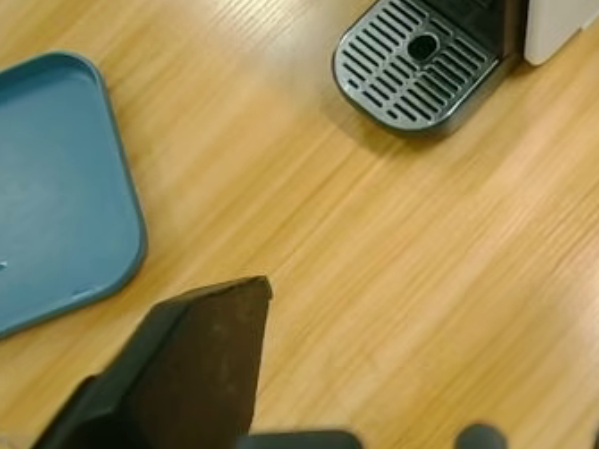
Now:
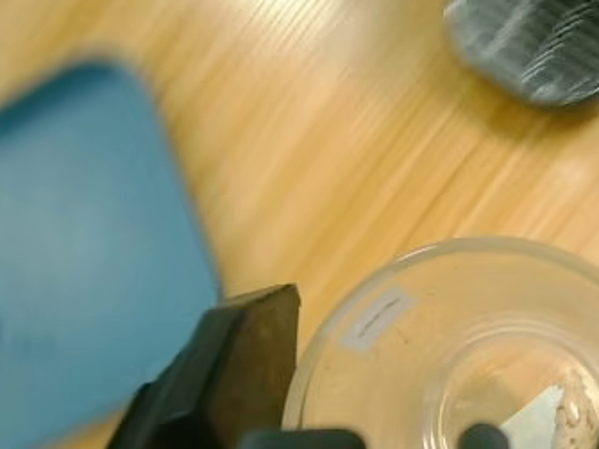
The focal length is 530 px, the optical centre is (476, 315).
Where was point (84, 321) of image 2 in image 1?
[30, 253]
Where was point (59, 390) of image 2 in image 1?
[4, 305]
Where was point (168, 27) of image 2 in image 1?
[126, 37]
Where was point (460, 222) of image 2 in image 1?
[331, 208]
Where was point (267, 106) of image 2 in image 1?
[196, 106]
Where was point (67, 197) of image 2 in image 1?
[27, 157]
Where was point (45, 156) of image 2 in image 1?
[13, 124]
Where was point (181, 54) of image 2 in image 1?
[133, 59]
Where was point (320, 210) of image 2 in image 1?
[228, 188]
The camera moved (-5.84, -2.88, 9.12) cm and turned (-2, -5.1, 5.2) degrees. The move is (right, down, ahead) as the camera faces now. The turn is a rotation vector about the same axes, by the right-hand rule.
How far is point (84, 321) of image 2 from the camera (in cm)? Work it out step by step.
In image 1: (30, 253)
Lens distortion: small
With the camera's turn undone = (30, 253) rotated by (2, 5.1, -5.2) degrees = (100, 275)
Disparity in y = 275 − 321 = -46 px
Pixels from centre = 275 − 315 = -40 px
Depth = (focal length × move down − pixels from centre × move ahead) / disparity = (530 × (-2.88) − (-40) × 9.12) / (-46) = (-1526.4 − (-364.8)) / (-46) = -1161.6 / (-46) = 25.3 cm
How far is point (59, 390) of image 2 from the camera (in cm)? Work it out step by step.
In image 1: (4, 305)
Lens distortion: small
With the camera's turn undone = (4, 305) rotated by (2, 5.1, -5.2) degrees = (83, 326)
Disparity in y = 326 − 390 = -64 px
Pixels from centre = 326 − 315 = 11 px
Depth = (focal length × move down − pixels from centre × move ahead) / disparity = (530 × (-2.88) − 11 × 9.12) / (-64) = (-1526.4 − 100.32) / (-64) = -1626.72 / (-64) = 25.4 cm
